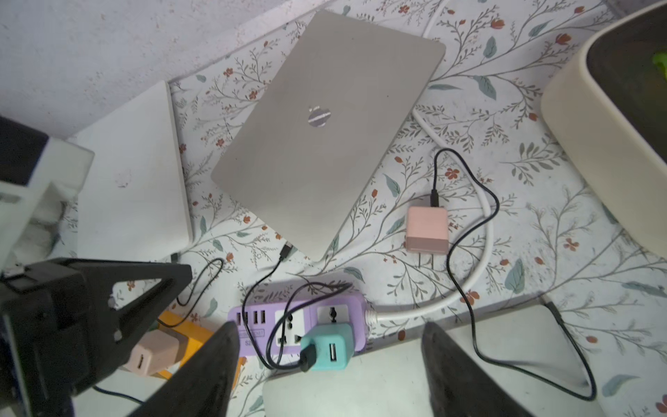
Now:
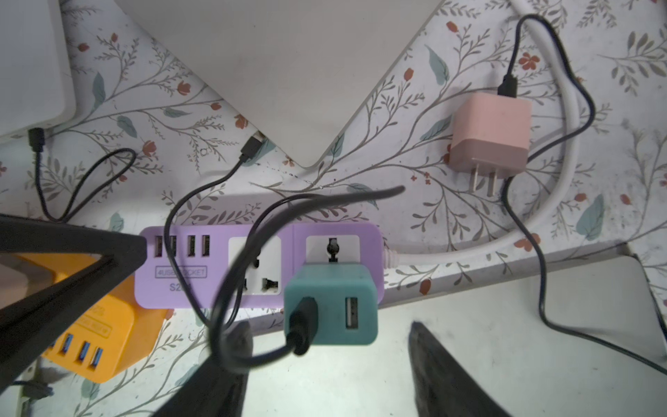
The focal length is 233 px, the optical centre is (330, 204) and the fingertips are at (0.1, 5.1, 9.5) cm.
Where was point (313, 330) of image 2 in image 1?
[311, 361]
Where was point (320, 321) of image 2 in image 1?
[317, 357]
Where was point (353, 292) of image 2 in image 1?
[333, 340]
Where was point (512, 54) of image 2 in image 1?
[434, 176]
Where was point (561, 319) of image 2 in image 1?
[494, 355]
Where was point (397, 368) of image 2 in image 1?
[384, 394]
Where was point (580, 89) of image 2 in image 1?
[486, 189]
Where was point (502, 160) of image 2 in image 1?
[432, 247]
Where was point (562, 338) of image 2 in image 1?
[497, 369]
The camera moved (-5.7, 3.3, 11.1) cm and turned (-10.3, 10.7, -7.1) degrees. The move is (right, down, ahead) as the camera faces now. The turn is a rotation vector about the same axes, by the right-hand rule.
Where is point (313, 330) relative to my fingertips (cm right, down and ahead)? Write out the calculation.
Match in image 1: (311, 361)
Lens distortion: small
Corrected for the turn = (311, 361) rotated by (10.3, -10.7, 7.1) degrees = (254, 305)
Shift in x = 254 − 313 = -59 px
Pixels from centre = 254 − 330 = -76 px
Depth = (focal length × move right − pixels from centre × move ahead) ÷ shift = (233 × (-5.7) − (-76) × 11.1) ÷ (-59) = (-1328.1 − (-843.6)) ÷ (-59) = -484.5 ÷ (-59) = 8.2 cm
Right of the camera ≈ -0.6 cm
Down from the camera ≈ 4.2 cm
From the fingertips = (right, down, depth) − fingertips = (-0.6, 4.2, 8.2) − (0.1, 5.1, 9.5) = (-0.7, -0.9, -1.3) cm
Between the fingers? maybe
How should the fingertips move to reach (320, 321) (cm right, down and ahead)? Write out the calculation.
Match in image 1: (317, 357)
Lens distortion: small
Corrected for the turn = (317, 357) rotated by (10.3, -10.7, 7.1) degrees = (260, 302)
Shift in x = 260 − 320 = -60 px
Pixels from centre = 260 − 330 = -70 px
Depth = (focal length × move right − pixels from centre × move ahead) ÷ shift = (233 × (-5.7) − (-70) × 11.1) ÷ (-60) = (-1328.1 − (-777)) ÷ (-60) = -551.1 ÷ (-60) = 9.2 cm
Right of the camera ≈ -0.4 cm
Down from the camera ≈ 4.3 cm
From the fingertips = (right, down, depth) − fingertips = (-0.4, 4.3, 9.2) − (0.1, 5.1, 9.5) = (-0.5, -0.8, -0.3) cm
Between the fingers? yes
